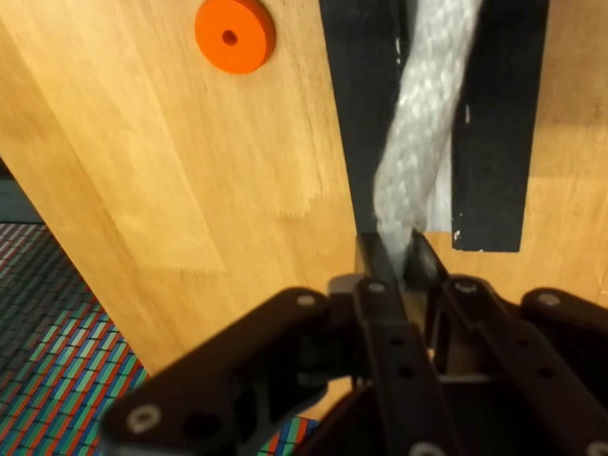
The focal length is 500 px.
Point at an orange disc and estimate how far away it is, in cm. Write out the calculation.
Location: (235, 32)
Edge pixels: (207, 58), (262, 4)
Apparent size = sqrt((262 - 207)**2 + (58 - 4)**2) = 77 px
Actual size ~ 3.7 cm
Distance from the camera = focal length * actual size / apparent size = 500 * 3.7 / 77 = 24.0 cm
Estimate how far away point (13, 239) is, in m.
1.395
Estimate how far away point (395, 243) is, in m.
0.156
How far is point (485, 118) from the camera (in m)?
0.168
